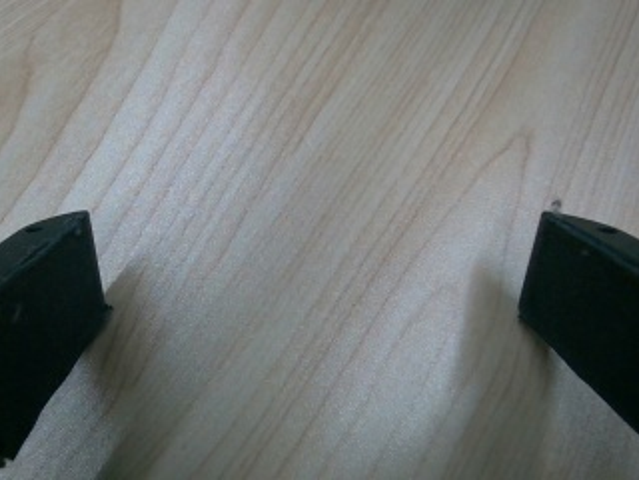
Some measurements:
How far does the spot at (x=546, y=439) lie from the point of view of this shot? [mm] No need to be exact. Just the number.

115

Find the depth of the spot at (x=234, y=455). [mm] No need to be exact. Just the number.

107

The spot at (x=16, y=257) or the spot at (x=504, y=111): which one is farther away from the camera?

spot at (x=504, y=111)

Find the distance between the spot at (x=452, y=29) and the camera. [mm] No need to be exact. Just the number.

154

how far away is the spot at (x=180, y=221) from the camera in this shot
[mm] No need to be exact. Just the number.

123

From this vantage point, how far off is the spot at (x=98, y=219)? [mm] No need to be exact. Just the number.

122

